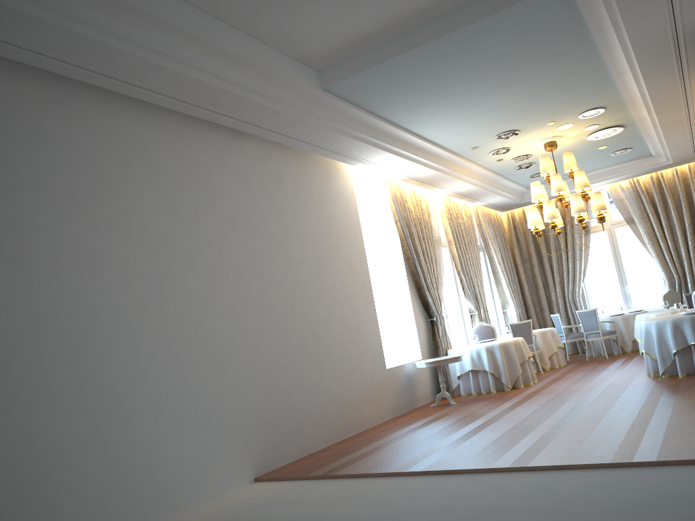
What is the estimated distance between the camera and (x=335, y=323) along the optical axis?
8.68 metres

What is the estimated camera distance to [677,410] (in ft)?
20.8

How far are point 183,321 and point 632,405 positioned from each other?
17.1 feet

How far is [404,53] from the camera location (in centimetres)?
669

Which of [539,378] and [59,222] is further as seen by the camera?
[539,378]

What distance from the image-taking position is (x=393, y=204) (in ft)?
35.9

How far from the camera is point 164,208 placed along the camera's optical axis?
6370 millimetres

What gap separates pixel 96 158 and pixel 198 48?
4.70ft

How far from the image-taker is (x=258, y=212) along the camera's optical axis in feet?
25.3

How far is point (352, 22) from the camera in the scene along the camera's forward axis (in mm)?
6325

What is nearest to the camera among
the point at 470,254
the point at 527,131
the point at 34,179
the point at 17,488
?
the point at 17,488

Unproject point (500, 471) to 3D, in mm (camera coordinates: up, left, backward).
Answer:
(-1825, -1326, -5213)

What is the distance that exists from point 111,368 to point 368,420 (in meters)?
4.45

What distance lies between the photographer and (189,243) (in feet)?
21.5

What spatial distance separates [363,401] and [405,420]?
0.72m

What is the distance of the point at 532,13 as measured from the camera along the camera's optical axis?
6.31 m

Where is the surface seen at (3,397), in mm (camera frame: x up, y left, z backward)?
(-1038, 2610, -4569)

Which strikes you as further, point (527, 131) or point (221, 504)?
point (527, 131)

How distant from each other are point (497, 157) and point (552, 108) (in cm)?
236

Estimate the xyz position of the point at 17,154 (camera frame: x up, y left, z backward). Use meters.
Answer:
(0.90, 2.79, -5.09)

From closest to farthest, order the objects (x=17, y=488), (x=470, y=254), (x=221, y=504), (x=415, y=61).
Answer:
1. (x=17, y=488)
2. (x=221, y=504)
3. (x=415, y=61)
4. (x=470, y=254)

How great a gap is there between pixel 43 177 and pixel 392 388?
6.23 metres
